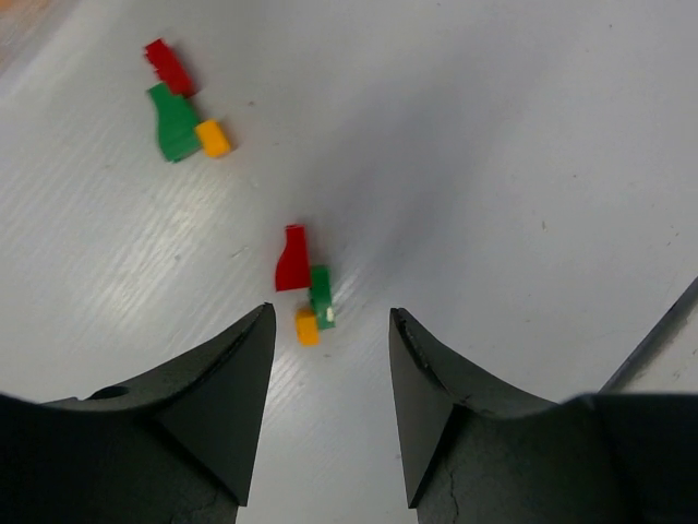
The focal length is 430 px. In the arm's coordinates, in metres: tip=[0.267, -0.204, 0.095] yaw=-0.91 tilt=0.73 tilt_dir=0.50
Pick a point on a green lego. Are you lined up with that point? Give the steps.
Green lego: pixel (178, 141)
Where the gripper would land if lowered vertically: (317, 275)
Gap right in the image ≈ -0.065 m
Gap up in the image ≈ 0.066 m
Image right, in the arm's axes = (cos(yaw), sin(yaw)) = (cos(-0.91), sin(-0.91)) = (0.614, -0.790)
Image up, in the arm's axes = (-sin(yaw), cos(yaw)) = (0.790, 0.614)
Move = gap right · image right + gap up · image up = -0.065 · (0.614, -0.790) + 0.066 · (0.790, 0.614) = (0.012, 0.092) m
Goal = tip + move = (0.267, -0.204) + (0.012, 0.092) = (0.279, -0.112) m
Length of the move = √(0.012² + 0.092²) = 0.093 m
Lined up (within 0.02 m)? 0.093 ≥ 0.02, so no
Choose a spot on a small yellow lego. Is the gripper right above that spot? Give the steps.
Small yellow lego: pixel (216, 146)
Where the gripper would land if lowered vertically: (317, 275)
Gap right in the image ≈ -0.048 m
Gap up in the image ≈ 0.064 m
Image right, in the arm's axes = (cos(yaw), sin(yaw)) = (cos(-0.91), sin(-0.91)) = (0.614, -0.790)
Image up, in the arm's axes = (-sin(yaw), cos(yaw)) = (0.790, 0.614)
Move = gap right · image right + gap up · image up = -0.048 · (0.614, -0.790) + 0.064 · (0.790, 0.614) = (0.021, 0.077) m
Goal = tip + move = (0.267, -0.204) + (0.021, 0.077) = (0.288, -0.127) m
Length of the move = √(0.021² + 0.077²) = 0.080 m
Lined up (within 0.02 m)? 0.080 ≥ 0.02, so no
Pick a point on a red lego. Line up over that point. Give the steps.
Red lego: pixel (164, 59)
Where the gripper would land if lowered vertically: (317, 275)
Gap right in the image ≈ -0.070 m
Gap up in the image ≈ 0.102 m
Image right, in the arm's axes = (cos(yaw), sin(yaw)) = (cos(-0.91), sin(-0.91)) = (0.614, -0.790)
Image up, in the arm's axes = (-sin(yaw), cos(yaw)) = (0.790, 0.614)
Move = gap right · image right + gap up · image up = -0.070 · (0.614, -0.790) + 0.102 · (0.790, 0.614) = (0.038, 0.118) m
Goal = tip + move = (0.267, -0.204) + (0.038, 0.118) = (0.305, -0.086) m
Length of the move = √(0.038² + 0.118²) = 0.124 m
Lined up already (within 0.02 m)? 0.124 ≥ 0.02, so no
